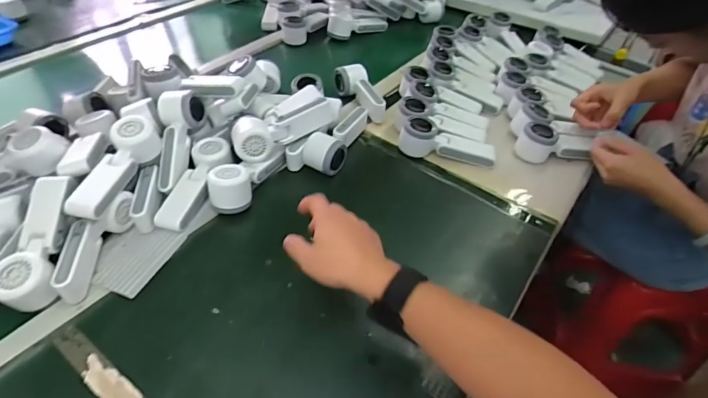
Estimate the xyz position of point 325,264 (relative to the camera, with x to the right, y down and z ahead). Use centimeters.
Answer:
(-3.0, 6.7, 43.1)

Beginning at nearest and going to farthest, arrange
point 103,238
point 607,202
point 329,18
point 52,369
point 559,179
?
point 52,369
point 103,238
point 559,179
point 607,202
point 329,18

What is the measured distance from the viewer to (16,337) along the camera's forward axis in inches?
18.49

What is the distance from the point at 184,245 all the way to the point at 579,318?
0.938 m

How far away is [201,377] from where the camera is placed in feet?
1.461

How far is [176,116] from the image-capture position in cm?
64.5

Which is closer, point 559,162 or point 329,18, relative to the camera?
point 559,162

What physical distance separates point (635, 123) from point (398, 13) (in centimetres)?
95.2

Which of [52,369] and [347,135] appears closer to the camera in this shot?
[52,369]

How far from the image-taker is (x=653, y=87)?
2.360 feet

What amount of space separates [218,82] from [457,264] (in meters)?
0.492

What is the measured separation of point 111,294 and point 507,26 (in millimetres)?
1023

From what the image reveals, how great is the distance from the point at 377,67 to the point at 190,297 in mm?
905

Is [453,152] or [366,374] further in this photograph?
[453,152]

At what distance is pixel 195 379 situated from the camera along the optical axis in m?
0.443

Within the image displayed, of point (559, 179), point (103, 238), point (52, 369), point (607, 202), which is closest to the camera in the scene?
point (52, 369)

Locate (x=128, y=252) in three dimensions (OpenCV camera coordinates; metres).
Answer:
(-0.301, 0.072, 0.559)

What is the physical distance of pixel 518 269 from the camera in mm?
612

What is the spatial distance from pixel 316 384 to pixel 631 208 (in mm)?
653

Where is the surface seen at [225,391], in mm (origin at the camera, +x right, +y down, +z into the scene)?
(-134, 201, 438)

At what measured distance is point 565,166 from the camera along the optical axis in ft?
2.336

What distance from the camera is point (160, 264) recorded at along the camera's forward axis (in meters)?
0.544

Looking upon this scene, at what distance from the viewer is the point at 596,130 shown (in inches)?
28.24
